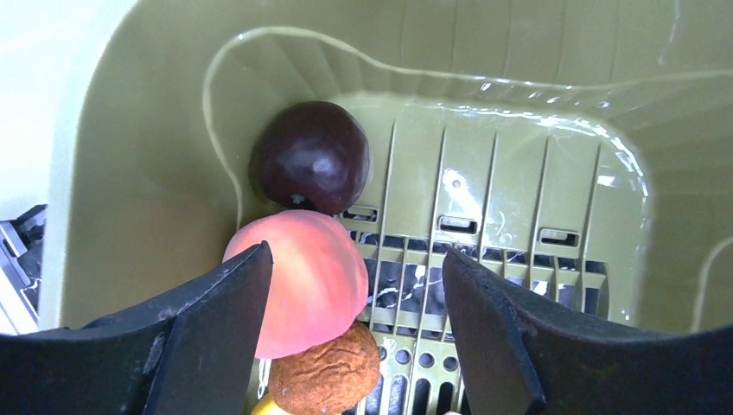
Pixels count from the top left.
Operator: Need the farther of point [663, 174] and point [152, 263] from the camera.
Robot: point [663, 174]
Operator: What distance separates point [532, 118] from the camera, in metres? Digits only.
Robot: 0.232
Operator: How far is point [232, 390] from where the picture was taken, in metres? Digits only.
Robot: 0.110
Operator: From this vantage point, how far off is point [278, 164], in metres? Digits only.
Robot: 0.188
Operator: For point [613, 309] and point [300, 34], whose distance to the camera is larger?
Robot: point [613, 309]
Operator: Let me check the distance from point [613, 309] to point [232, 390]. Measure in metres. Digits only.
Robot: 0.236
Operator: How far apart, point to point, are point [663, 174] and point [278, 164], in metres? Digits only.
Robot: 0.221
